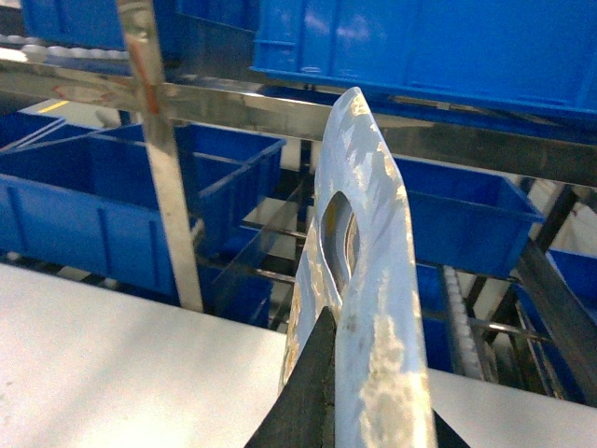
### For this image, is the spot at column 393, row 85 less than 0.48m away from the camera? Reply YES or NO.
YES.

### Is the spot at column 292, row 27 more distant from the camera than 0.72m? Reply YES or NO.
NO.

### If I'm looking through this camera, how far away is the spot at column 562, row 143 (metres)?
0.310m.

